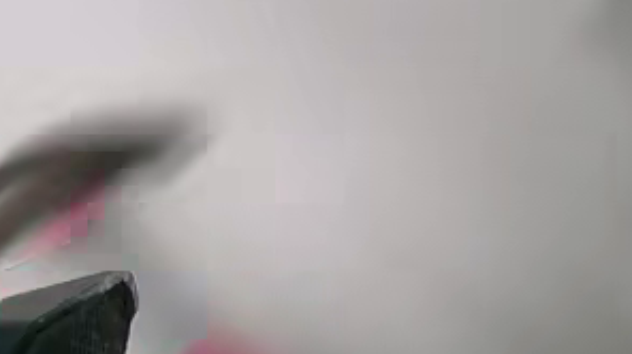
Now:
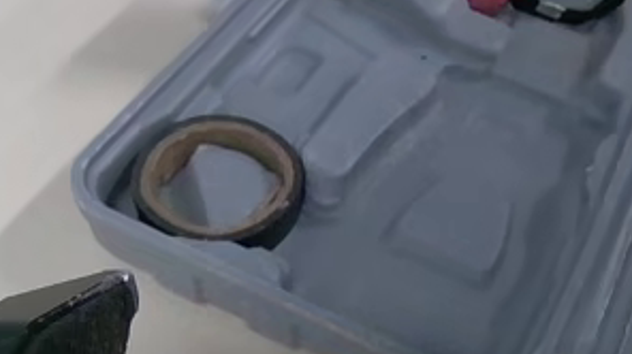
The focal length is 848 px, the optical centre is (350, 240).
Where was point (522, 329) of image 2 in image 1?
out of view
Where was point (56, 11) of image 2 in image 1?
out of view
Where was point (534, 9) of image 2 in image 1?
out of view
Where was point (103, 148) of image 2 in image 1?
out of view
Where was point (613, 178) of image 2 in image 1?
out of view
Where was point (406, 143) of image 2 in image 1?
out of view
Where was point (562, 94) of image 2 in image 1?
out of view
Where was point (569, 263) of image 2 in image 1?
out of view
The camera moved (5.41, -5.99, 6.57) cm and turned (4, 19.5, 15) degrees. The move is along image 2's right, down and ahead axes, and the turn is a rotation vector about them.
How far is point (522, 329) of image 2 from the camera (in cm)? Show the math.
Same point in image 1: out of view, so can't triangulate
Estimated depth ≈ 19.9 cm
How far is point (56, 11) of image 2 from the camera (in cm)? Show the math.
Same point in image 1: out of view, so can't triangulate
Estimated depth ≈ 27.2 cm
